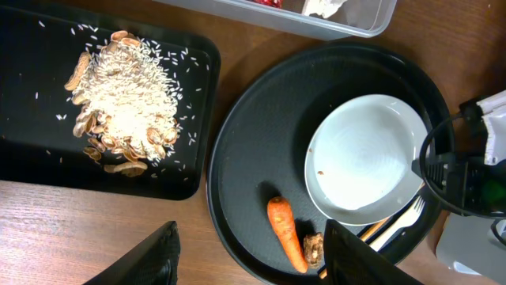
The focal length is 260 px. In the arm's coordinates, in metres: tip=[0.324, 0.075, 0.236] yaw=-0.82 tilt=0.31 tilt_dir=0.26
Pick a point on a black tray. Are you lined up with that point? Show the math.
Black tray: pixel (41, 51)
Going straight down, the gripper lands at: (225, 136)
Offset right in the picture ≈ -0.201 m
Offset up in the picture ≈ 0.096 m
Picture right, in the arm's axes = (cos(yaw), sin(yaw)) = (cos(-0.82), sin(-0.82)) = (0.682, -0.731)
Picture up, in the arm's axes = (-sin(yaw), cos(yaw)) = (0.731, 0.682)
Move = offset right · picture right + offset up · picture up = -0.201 · (0.682, -0.731) + 0.096 · (0.731, 0.682) = (-0.067, 0.212) m
Target = tip + move = (0.324, 0.075) + (-0.067, 0.212) = (0.257, 0.287) m
Distance to move = √((-0.067)² + 0.212²) = 0.222 m
Lined up (within 0.02 m)? 0.222 ≥ 0.02, so no
